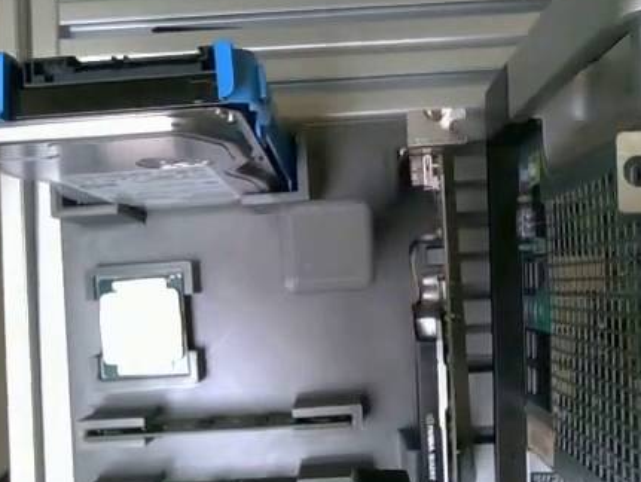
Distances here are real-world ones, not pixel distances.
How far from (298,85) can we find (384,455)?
0.21 metres

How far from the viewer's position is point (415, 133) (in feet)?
0.63

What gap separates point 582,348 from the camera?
0.745 feet

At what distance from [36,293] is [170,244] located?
0.09 m

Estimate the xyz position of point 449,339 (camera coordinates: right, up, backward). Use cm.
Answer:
(5.2, -4.0, -23.4)

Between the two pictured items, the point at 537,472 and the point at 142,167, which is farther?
the point at 537,472

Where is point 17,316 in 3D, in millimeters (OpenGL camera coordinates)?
(-170, -42, -329)

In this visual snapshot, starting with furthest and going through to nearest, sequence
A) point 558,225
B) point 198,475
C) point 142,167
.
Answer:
point 198,475 > point 558,225 > point 142,167

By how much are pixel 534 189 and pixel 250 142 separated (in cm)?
15.0

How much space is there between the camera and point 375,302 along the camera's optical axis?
1.037 ft

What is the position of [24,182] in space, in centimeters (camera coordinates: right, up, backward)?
(-16.8, 3.3, -33.7)

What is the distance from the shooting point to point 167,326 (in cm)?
30.6

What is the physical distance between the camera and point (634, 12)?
16.3 cm

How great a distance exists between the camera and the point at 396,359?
31.3cm

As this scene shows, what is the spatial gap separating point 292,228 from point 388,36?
7.68 inches

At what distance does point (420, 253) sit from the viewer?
24.8cm

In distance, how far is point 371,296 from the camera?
316 millimetres

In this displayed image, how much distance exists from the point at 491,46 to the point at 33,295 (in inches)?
11.60

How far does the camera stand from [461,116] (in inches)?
7.58

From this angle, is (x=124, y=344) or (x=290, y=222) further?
(x=124, y=344)

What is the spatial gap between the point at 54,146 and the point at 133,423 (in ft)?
0.53

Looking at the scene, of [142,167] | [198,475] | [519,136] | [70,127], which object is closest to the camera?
[70,127]

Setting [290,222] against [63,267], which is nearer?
[290,222]
